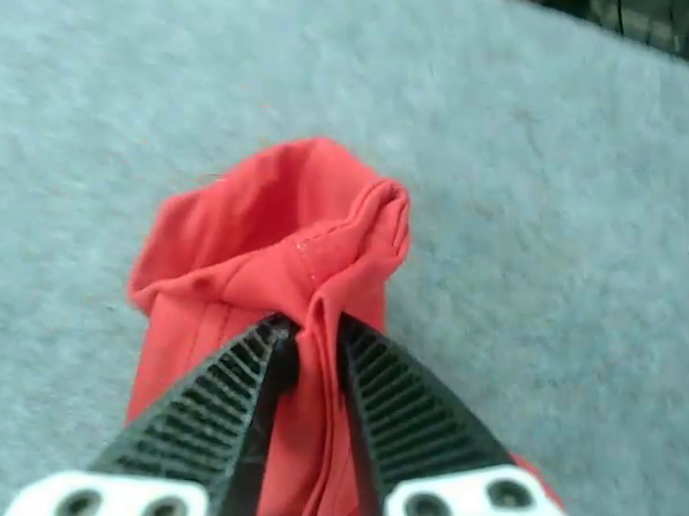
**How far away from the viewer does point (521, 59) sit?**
about 11.5 inches

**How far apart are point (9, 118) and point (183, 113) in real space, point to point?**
about 3.8 inches

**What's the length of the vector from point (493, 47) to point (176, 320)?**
about 9.4 inches

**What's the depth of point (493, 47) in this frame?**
about 11.6 inches

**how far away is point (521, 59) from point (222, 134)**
about 6.8 inches

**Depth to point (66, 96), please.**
about 11.6 inches

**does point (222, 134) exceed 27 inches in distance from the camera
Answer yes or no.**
no

